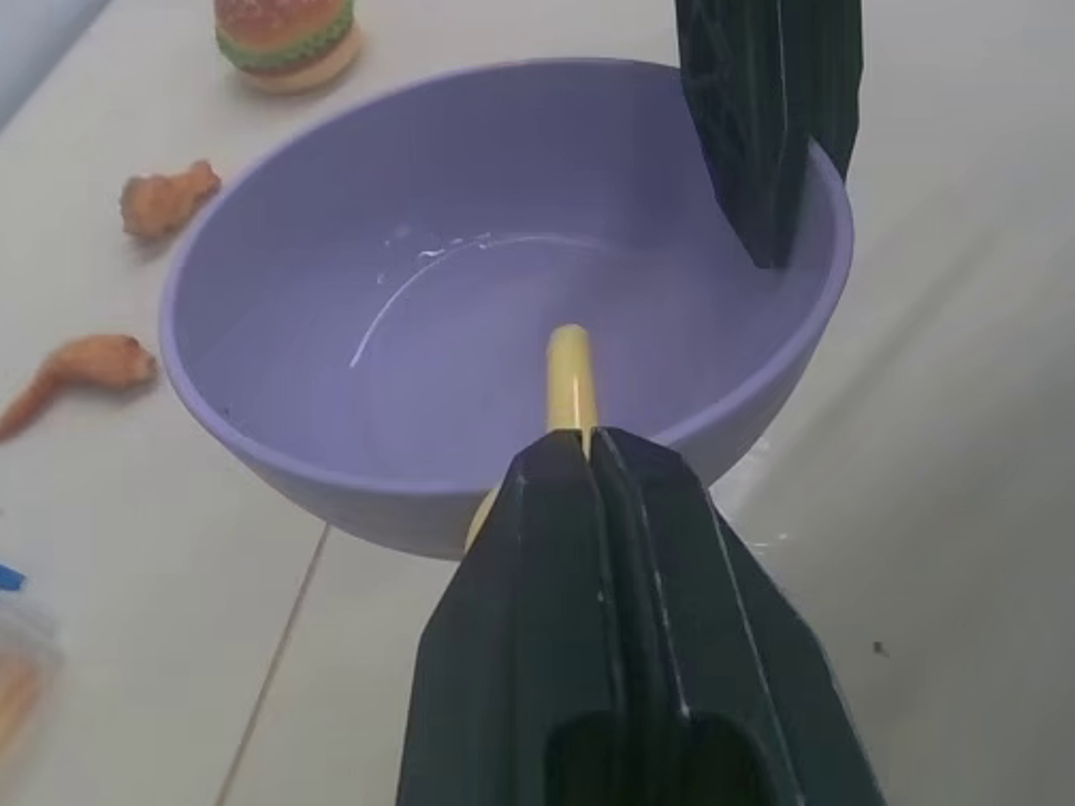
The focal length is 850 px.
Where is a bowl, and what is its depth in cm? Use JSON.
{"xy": [372, 291], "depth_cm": 20.6}
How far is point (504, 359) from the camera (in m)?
0.191
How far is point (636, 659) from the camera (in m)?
0.062
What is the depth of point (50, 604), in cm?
32.7
